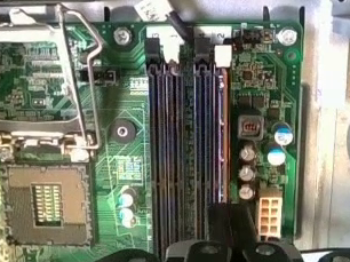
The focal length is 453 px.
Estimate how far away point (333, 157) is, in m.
0.220
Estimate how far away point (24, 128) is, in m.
0.202
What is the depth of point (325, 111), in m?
0.214
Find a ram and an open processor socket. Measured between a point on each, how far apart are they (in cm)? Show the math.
Ram: at (224, 147), depth: about 19.5 cm
Open processor socket: at (48, 205), depth: about 21.6 cm
Difference in the image plane: about 8.8 cm
Depth difference = 21.6 - 19.5 = 2.1 cm
Total distance = sqrt(difference in the image plane^2 + depth difference^2) = sqrt(8.8^2 + 2.1^2) = 9.0 cm
